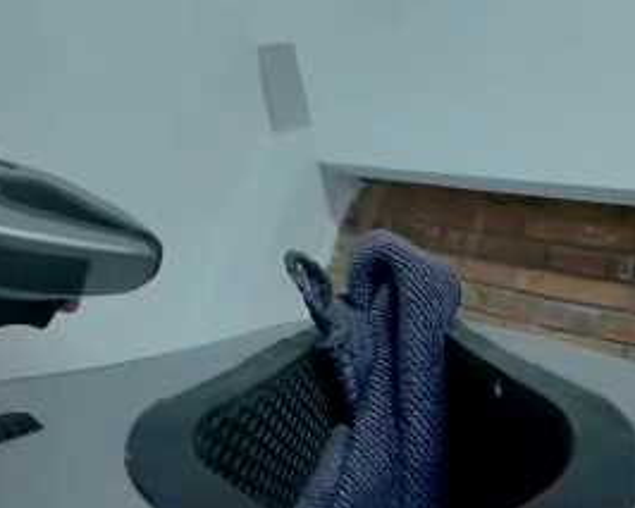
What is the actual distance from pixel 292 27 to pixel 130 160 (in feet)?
1.693

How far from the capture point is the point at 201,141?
81.4cm

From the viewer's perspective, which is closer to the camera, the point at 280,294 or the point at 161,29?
the point at 161,29

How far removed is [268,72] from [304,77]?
114 millimetres

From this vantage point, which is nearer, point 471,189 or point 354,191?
point 471,189

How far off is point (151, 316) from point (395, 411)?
28.15 inches

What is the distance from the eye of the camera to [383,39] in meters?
0.924

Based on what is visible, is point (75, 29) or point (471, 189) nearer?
point (75, 29)

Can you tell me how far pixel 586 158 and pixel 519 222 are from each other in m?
0.225

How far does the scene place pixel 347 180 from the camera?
1.011 m

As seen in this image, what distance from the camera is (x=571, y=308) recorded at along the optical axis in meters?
0.635

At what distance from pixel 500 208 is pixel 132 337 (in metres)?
0.816

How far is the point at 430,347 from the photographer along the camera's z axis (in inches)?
3.96

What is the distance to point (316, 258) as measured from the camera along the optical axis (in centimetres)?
100.6

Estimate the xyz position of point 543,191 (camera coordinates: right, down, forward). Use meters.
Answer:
(0.449, -0.105, 0.630)

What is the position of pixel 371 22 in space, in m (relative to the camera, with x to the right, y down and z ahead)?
(0.148, -0.702, 0.940)

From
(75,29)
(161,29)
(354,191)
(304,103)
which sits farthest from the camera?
(354,191)

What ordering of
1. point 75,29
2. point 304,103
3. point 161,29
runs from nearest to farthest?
1. point 75,29
2. point 161,29
3. point 304,103

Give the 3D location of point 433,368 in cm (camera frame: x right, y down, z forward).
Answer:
(3.1, 3.3, 10.1)

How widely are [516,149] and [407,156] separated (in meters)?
0.253

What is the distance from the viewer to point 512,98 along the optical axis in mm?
647

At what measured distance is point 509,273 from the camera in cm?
72.8

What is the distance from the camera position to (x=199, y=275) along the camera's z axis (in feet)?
2.664
